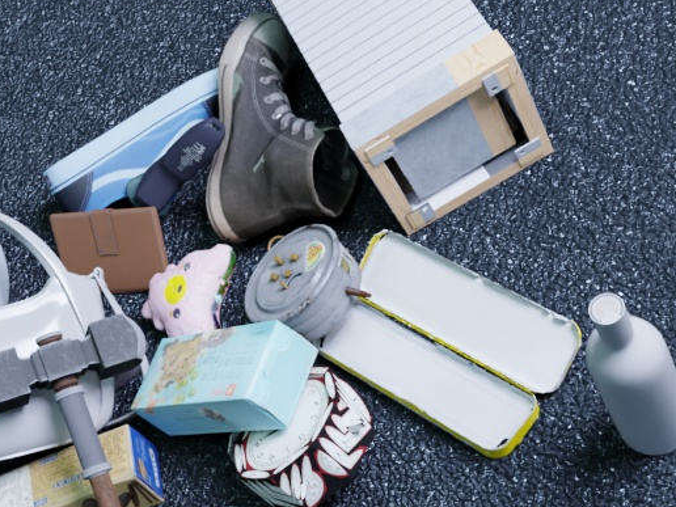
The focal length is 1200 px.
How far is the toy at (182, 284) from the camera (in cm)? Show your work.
Opposite edges: (142, 316), (233, 249)
Real size ≈ 10.5 cm
Size in the image = √((233 − 142)² + (316 − 249)²) = 113 px
Distance = focal length × real size ÷ size in the image = 1200 × 10.5 ÷ 113 = 111.5 cm
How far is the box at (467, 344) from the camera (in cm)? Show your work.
Opposite edges: (359, 271), (566, 375)
Real size ≈ 19.0 cm
Size in the image = √((566 − 359)² + (375 − 271)²) = 232 px
Distance = focal length × real size ÷ size in the image = 1200 × 19.0 ÷ 232 = 98.3 cm
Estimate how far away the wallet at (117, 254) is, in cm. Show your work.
Opposite edges: (56, 249), (165, 249)
Real size ≈ 10.6 cm
Size in the image = 165 − 56 = 109 px
Distance = focal length × real size ÷ size in the image = 1200 × 10.6 ÷ 109 = 116.7 cm
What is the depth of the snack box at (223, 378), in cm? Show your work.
Opposite edges: (142, 382), (309, 373)
Real size ≈ 14.1 cm
Size in the image = √((309 − 142)² + (382 − 373)²) = 167 px
Distance = focal length × real size ÷ size in the image = 1200 × 14.1 ÷ 167 = 101.3 cm
